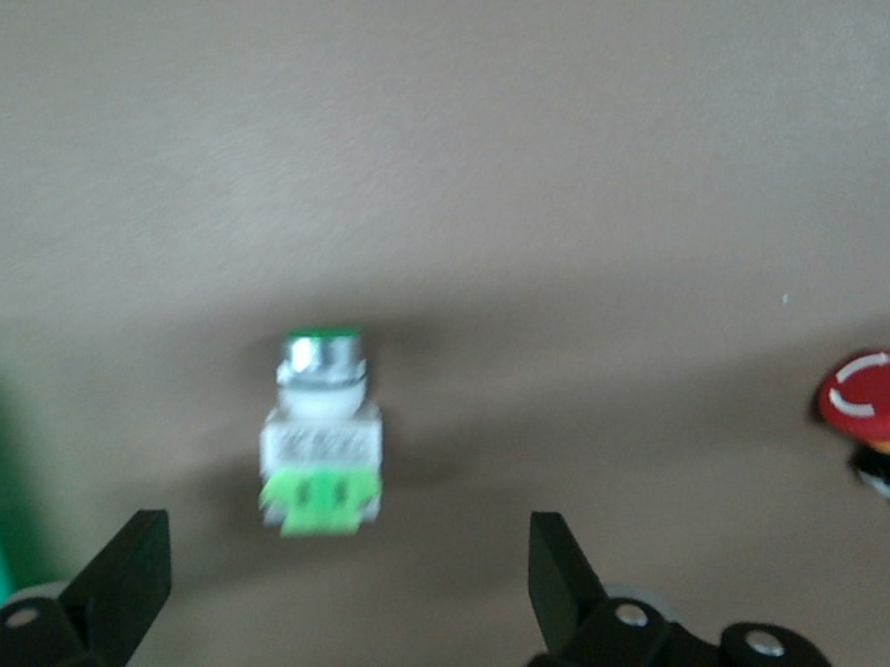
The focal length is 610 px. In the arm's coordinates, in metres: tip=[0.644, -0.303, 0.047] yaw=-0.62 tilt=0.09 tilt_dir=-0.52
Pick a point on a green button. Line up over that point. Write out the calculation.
Green button: at (322, 450)
Where the gripper would land: (349, 496)
Offset right in the picture ≈ -0.008 m
Offset up in the picture ≈ 0.014 m
Picture right, in the arm's axes = (cos(yaw), sin(yaw)) = (cos(-0.62), sin(-0.62)) = (0.814, -0.581)
Picture up, in the arm's axes = (-sin(yaw), cos(yaw)) = (0.581, 0.814)
Move = offset right * picture right + offset up * picture up = -0.008 * (0.814, -0.581) + 0.014 * (0.581, 0.814) = (0.002, 0.016) m
Goal = tip + move = (0.644, -0.303) + (0.002, 0.016) = (0.646, -0.287) m
Distance to move = sqrt(0.002^2 + 0.016^2) = 0.016 m
Lined up before moving (within 0.02 m)? 0.016 < 0.02, so yes
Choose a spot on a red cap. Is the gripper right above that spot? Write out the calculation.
Red cap: at (859, 396)
Where the gripper would land: (349, 496)
Offset right in the picture ≈ 0.178 m
Offset up in the picture ≈ 0.019 m
Picture right, in the arm's axes = (cos(yaw), sin(yaw)) = (cos(-0.62), sin(-0.62)) = (0.814, -0.581)
Picture up, in the arm's axes = (-sin(yaw), cos(yaw)) = (0.581, 0.814)
Move = offset right * picture right + offset up * picture up = 0.178 * (0.814, -0.581) + 0.019 * (0.581, 0.814) = (0.156, -0.088) m
Goal = tip + move = (0.644, -0.303) + (0.156, -0.088) = (0.800, -0.391) m
Distance to move = sqrt(0.156^2 + (-0.088)^2) = 0.179 m
Lined up (within 0.02 m)? 0.179 >= 0.02, so no
